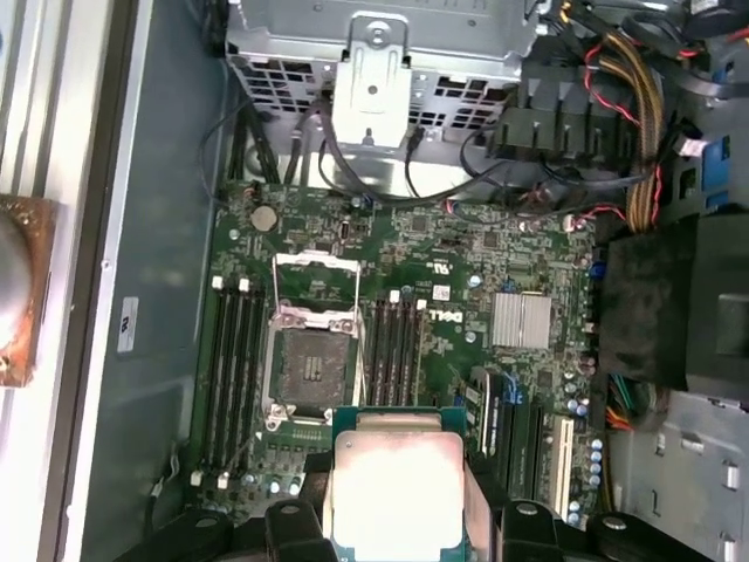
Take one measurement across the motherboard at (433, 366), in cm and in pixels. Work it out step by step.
Real span ~ 30.8 cm
Opposite edges: (202, 349), (590, 379)
Span in the image = sqrt((590 - 202)**2 + (379 - 349)**2) = 389 px
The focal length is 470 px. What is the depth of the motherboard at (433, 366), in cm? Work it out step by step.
Depth = focal length * real span / span in the image = 470 * 30.8 / 389 = 37.2 cm
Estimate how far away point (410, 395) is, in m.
0.361
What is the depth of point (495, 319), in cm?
35.9
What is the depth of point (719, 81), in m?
0.252
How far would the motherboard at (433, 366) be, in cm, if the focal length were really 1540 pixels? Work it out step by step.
Depth = focal length * real span / span in the image = 1540 * 30.8 / 389 = 121.9 cm
